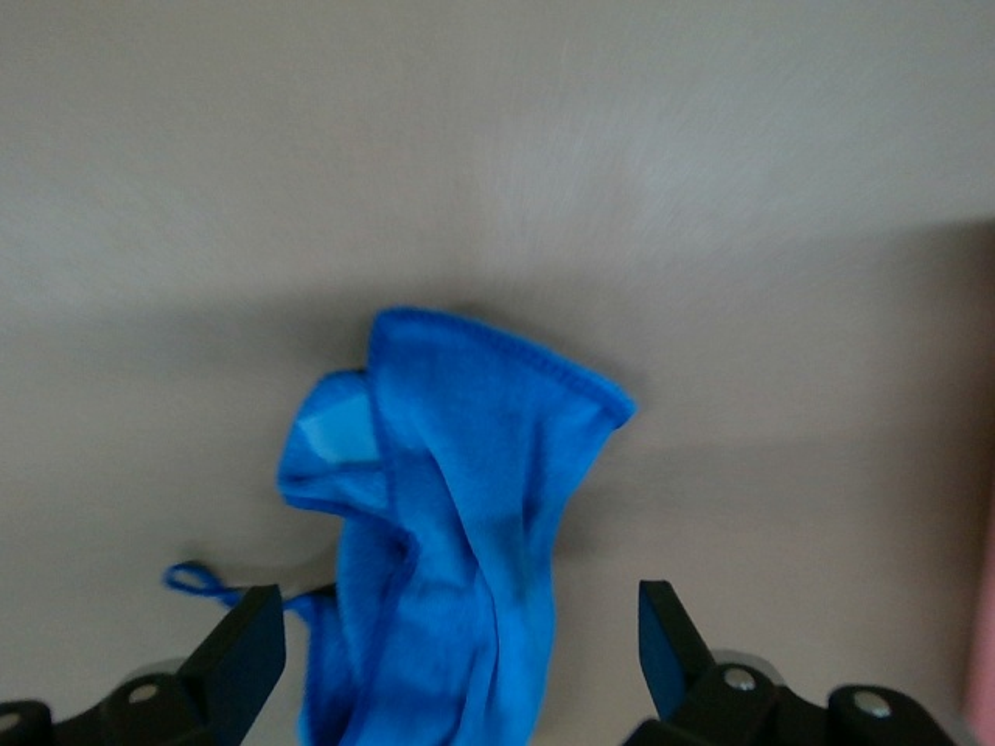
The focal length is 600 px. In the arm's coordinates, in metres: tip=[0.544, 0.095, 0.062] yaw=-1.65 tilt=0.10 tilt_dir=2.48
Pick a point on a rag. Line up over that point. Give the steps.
Rag: at (450, 527)
Going straight down, the gripper lands at: (473, 536)
Offset right in the picture ≈ -0.008 m
Offset up in the picture ≈ 0.000 m
Picture right, in the arm's axes = (cos(yaw), sin(yaw)) = (cos(-1.65), sin(-1.65)) = (-0.079, -0.997)
Picture up, in the arm's axes = (-sin(yaw), cos(yaw)) = (0.997, -0.079)
Move = offset right × picture right + offset up × picture up = -0.008 × (-0.079, -0.997) + 0.000 × (0.997, -0.079) = (0.001, 0.008) m
New position = tip + move = (0.544, 0.095) + (0.001, 0.008) = (0.545, 0.103) m
Length of the move = √(0.001² + 0.008²) = 0.008 m
Lined up to begin with (within 0.02 m)? 0.008 < 0.02, so yes
